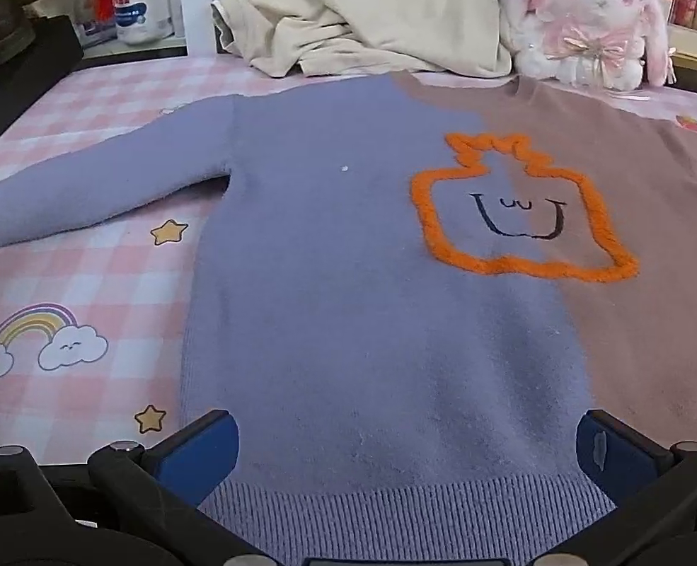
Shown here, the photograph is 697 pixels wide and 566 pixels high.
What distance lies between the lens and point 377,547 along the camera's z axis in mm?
185

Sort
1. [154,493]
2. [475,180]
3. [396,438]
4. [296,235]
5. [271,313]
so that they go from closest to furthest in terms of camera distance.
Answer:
[154,493], [396,438], [271,313], [296,235], [475,180]

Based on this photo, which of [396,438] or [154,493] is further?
[396,438]

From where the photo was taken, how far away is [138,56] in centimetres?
61.0

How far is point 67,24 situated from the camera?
0.566m

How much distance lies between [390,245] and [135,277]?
156mm

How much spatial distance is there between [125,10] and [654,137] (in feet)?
2.117

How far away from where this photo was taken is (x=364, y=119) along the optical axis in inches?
16.46

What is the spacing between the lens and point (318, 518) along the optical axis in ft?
0.636

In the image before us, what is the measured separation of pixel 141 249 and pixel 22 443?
148mm

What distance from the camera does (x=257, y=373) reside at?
247 mm

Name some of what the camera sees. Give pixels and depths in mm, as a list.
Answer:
- pink checked cloth (33, 384): 247 mm
- plush rabbit (592, 16): 458 mm
- cream garment (366, 16): 511 mm
- sweater (394, 299): 277 mm

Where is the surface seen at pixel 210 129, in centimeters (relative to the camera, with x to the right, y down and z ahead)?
(-11.2, -12.2, 40.2)

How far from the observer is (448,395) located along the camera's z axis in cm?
23.5

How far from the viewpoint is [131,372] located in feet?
0.836

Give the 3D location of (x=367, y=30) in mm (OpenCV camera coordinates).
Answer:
(15, -266, 512)

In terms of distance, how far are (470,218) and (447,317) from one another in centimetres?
9.1
